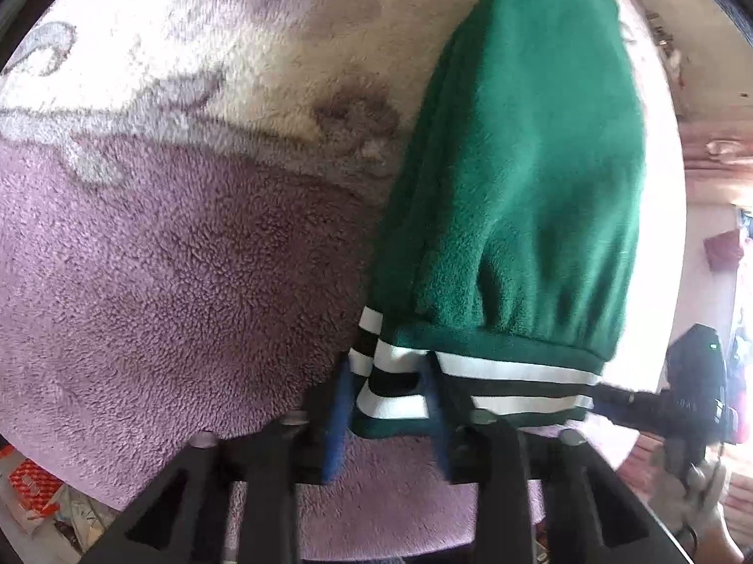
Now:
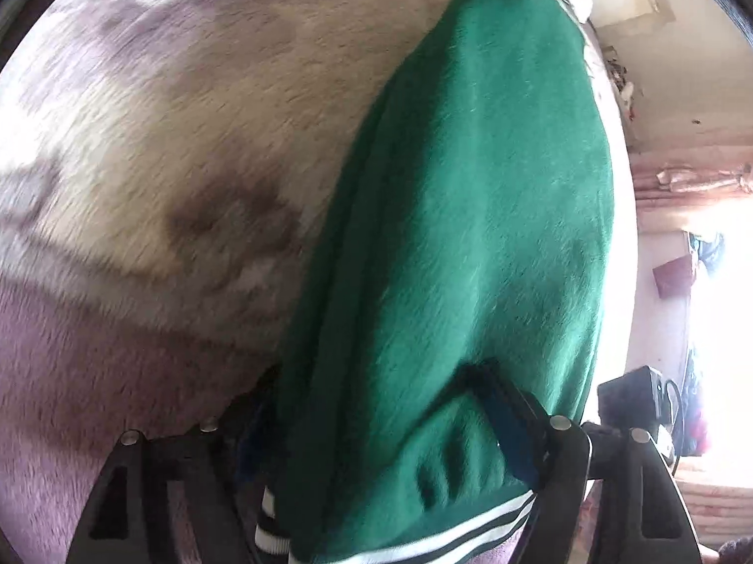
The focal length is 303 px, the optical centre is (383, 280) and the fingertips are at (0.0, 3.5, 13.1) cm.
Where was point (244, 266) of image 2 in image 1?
[365, 141]
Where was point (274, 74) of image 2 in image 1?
[374, 29]
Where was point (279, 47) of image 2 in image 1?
[372, 12]
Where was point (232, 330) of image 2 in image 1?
[356, 180]
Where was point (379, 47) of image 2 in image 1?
[441, 11]
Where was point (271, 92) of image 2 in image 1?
[374, 41]
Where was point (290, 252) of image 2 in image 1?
[395, 138]
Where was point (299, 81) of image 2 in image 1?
[391, 35]
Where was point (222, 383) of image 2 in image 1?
[345, 215]
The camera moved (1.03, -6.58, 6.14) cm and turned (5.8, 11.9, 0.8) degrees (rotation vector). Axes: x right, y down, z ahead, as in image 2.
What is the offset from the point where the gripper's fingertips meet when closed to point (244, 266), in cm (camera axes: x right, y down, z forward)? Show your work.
Match in image 1: (365, 141)
Lens distortion: too large to triangulate
Estimated depth ~ 12.2 cm
Right of the camera ~ -6.1 cm
Down from the camera ~ -0.6 cm
From the fingertips = (right, down, depth) - fingertips = (-6.1, -0.6, 12.2) - (0.0, 3.5, 13.1) = (-6.1, -4.1, -0.9) cm
Is that point where the fingertips would close? no
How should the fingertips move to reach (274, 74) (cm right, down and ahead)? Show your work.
Match in image 1: (374, 29)
Lens distortion: too large to triangulate
Estimated depth ~ 12.3 cm
Right of the camera ~ -5.7 cm
Down from the camera ~ -10.7 cm
From the fingertips = (right, down, depth) - fingertips = (-5.7, -10.7, 12.3) - (0.0, 3.5, 13.1) = (-5.7, -14.2, -0.8) cm
Is that point where the fingertips would close? no
